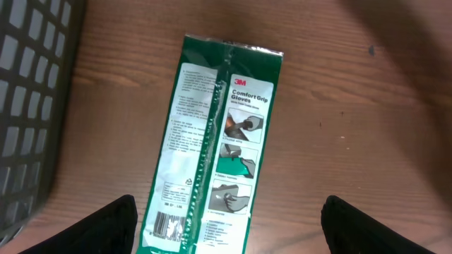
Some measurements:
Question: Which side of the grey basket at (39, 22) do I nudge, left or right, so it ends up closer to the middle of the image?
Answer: Left.

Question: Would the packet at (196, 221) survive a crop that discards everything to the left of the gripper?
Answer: No.

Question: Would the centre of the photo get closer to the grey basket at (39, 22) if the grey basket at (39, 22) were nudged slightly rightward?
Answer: Yes.

